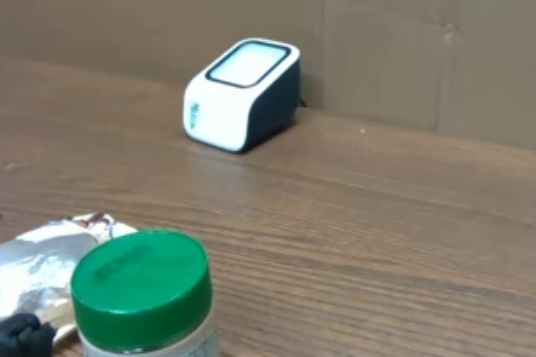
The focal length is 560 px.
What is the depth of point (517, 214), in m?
0.488
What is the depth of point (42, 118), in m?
0.660
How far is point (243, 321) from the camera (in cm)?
36.3
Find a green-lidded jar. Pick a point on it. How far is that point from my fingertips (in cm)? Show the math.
Where the fingertips would meet: pixel (345, 346), depth ≈ 9.5 cm
Green-lidded jar: pixel (141, 288), depth ≈ 26.5 cm
Ahead = object depth - fingertip depth = 26.5 - 9.5 = 17.0 cm
Right of the fingertips ≈ -9.7 cm
Down from the fingertips ≈ 3.6 cm
Straight-line distance = √(ahead² + right² + down²) = √(17.0² + (-9.7)² + 3.6²) = 19.9 cm
